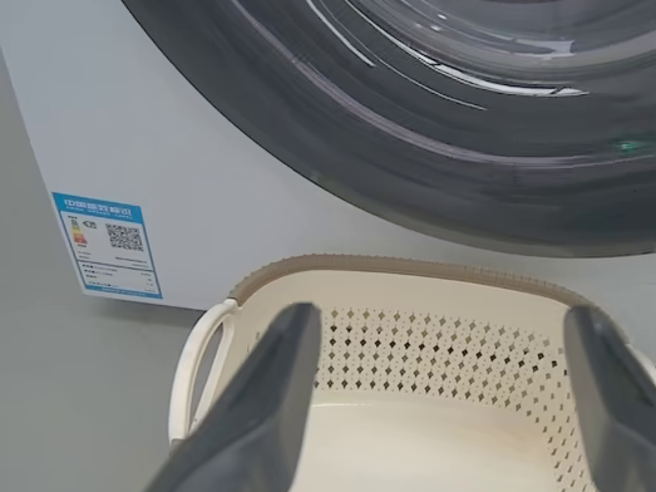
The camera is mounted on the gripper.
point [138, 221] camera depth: 17.6 in
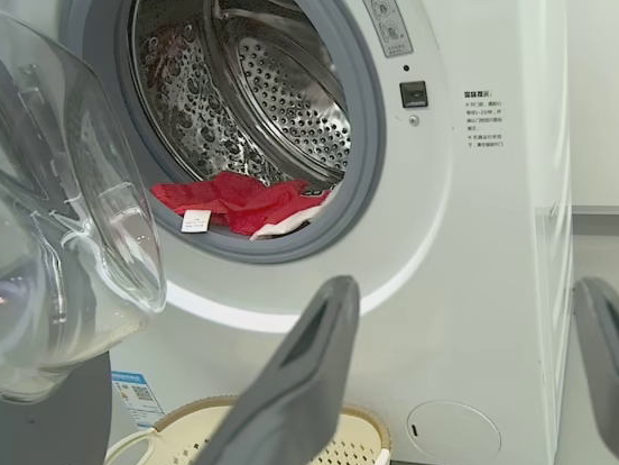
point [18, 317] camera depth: 12.6 in
